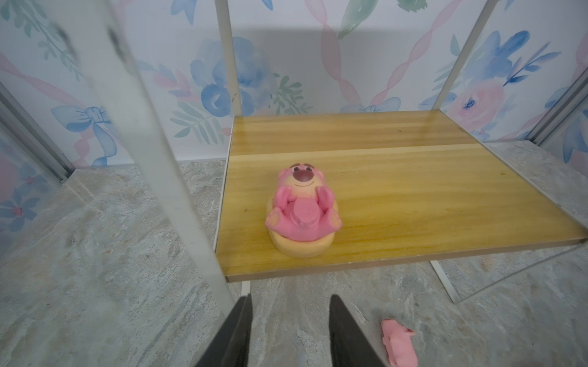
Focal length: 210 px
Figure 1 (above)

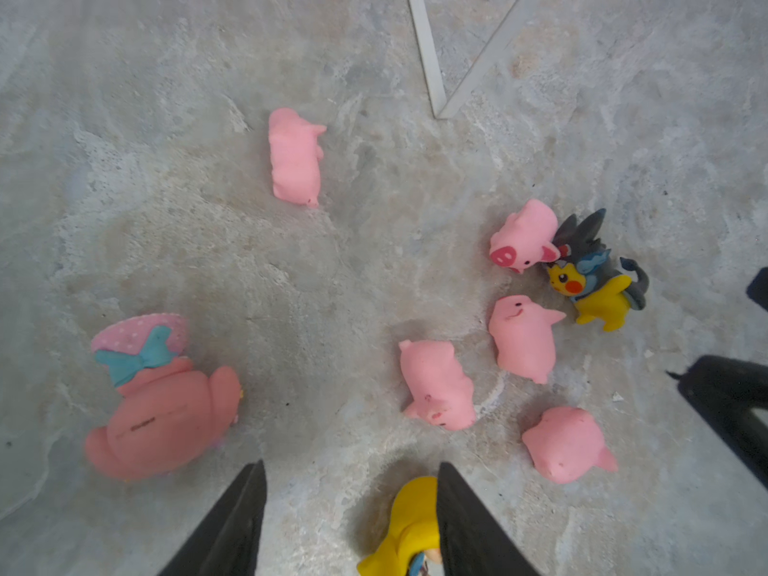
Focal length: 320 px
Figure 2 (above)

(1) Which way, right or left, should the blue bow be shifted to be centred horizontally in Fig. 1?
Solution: right
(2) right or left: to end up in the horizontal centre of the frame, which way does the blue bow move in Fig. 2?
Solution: right
